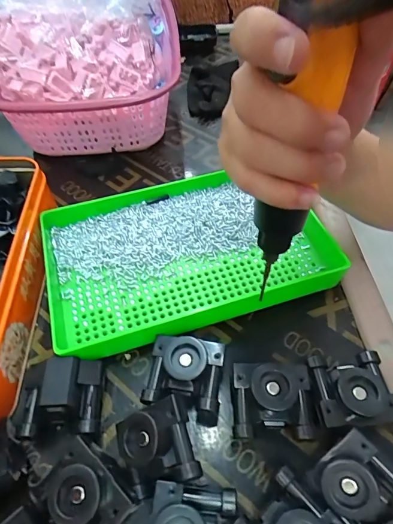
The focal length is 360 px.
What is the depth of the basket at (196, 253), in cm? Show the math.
Opposite edges: (48, 313), (340, 247)
Physical size ≈ 27.2 cm
Size in pixels = √((340 − 48)² + (313 − 247)²) = 299 px
Depth = focal length × physical size ÷ size in pixels = 360 × 27.2 ÷ 299 = 32.7 cm
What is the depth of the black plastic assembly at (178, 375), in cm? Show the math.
Opposite edges: (221, 343), (200, 424)
Physical size ≈ 6.1 cm
Size in pixels = √((221 − 200)² + (424 − 343)²) = 84 px
Depth = focal length × physical size ÷ size in pixels = 360 × 6.1 ÷ 84 = 26.1 cm
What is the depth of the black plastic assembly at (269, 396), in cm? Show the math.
Opposite edges: (232, 399), (312, 399)
Physical size ≈ 5.7 cm
Size in pixels = 312 − 232 = 80 px
Depth = focal length × physical size ÷ size in pixels = 360 × 5.7 ÷ 80 = 25.6 cm
